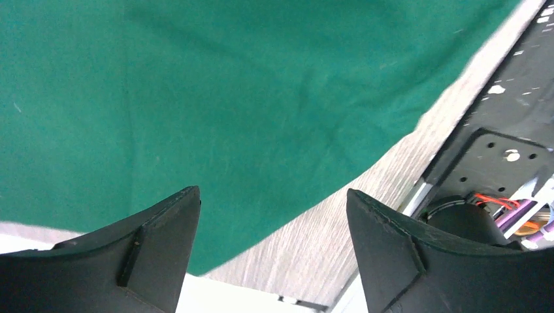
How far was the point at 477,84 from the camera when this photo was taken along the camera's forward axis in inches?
8.93

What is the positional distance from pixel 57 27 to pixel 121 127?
9.4cm

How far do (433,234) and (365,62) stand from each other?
17.1cm

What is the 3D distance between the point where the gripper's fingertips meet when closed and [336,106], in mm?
126

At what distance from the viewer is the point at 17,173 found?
0.324 meters

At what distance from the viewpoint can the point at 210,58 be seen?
0.754ft

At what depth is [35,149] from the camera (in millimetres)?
302

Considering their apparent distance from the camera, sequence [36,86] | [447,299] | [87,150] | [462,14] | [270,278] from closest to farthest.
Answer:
[447,299] < [462,14] < [36,86] < [87,150] < [270,278]

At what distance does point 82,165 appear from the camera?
309mm

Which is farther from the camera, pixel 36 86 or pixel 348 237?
pixel 348 237

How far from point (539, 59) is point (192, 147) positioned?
0.295 meters

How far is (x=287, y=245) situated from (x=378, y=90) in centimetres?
21.8

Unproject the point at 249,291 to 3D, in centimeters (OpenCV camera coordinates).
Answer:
(-4.1, 20.4, 42.9)

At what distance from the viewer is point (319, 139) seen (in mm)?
262

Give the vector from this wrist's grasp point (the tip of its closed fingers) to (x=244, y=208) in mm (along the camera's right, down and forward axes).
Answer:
(-34, 40, 173)

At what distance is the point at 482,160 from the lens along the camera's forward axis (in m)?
0.259

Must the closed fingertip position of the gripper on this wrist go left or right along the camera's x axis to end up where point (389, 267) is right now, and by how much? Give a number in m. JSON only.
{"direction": "right", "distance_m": 0.039}

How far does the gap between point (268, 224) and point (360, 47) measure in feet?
0.705

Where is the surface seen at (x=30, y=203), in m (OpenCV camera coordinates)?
(-0.310, 0.057, 0.351)

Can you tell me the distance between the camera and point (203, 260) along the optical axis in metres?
0.382

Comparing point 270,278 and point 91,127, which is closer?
point 91,127

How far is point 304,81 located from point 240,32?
63 millimetres

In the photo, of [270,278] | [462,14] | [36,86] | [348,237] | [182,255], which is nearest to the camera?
[182,255]

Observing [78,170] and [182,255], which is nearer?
[182,255]

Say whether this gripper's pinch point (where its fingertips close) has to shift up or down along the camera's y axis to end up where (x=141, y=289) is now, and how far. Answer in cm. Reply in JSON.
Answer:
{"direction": "down", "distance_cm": 2.2}

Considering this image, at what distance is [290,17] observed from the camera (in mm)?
209

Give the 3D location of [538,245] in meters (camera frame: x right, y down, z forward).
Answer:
(0.297, 0.099, 0.317)
